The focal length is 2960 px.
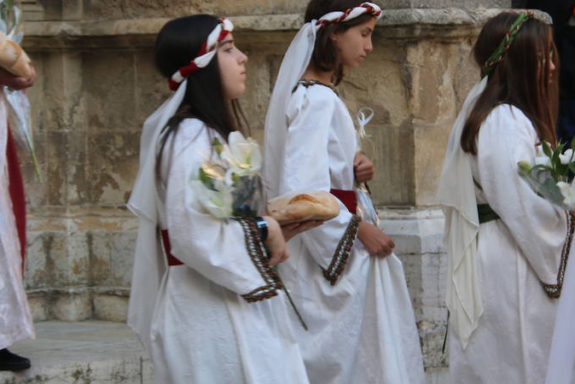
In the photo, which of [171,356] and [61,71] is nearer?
[171,356]

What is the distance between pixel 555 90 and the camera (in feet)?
33.9

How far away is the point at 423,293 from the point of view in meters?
12.7

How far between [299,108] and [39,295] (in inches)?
164

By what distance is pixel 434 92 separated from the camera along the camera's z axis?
13.0m

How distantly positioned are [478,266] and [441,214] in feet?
8.99

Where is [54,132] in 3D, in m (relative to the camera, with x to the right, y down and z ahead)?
(-1.12, -0.29, 14.31)

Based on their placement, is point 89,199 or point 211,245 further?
point 89,199

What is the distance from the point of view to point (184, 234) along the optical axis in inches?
333

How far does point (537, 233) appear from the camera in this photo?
10009mm

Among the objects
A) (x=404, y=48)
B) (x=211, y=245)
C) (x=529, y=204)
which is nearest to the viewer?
(x=211, y=245)

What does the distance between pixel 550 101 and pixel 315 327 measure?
3.71 feet

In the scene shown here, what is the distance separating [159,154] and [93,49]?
562 centimetres

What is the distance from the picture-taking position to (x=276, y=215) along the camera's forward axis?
868cm

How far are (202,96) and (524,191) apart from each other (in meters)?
1.65

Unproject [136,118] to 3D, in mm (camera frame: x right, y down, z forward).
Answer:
(-718, -352, 14152)

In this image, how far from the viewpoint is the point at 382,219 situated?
13025 millimetres

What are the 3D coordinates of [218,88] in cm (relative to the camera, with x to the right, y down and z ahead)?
(-20, -31, 878)

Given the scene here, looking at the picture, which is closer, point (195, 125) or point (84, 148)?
point (195, 125)

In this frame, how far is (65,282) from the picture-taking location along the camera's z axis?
45.8ft

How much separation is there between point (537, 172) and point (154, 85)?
451 centimetres

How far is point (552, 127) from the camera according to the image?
33.3 feet

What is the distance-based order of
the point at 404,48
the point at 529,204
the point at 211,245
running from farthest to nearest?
1. the point at 404,48
2. the point at 529,204
3. the point at 211,245
